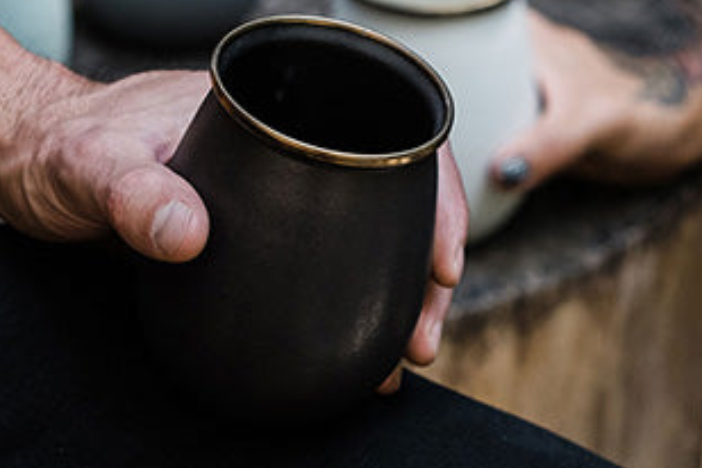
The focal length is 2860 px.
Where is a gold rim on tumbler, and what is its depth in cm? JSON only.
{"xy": [314, 146], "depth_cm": 79.3}
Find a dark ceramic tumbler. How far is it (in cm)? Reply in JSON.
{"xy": [301, 221], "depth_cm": 80.2}
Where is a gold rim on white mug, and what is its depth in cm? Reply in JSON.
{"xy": [444, 10], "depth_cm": 100.6}
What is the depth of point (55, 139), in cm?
86.5
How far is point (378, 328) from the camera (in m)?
0.830
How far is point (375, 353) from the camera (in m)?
0.838
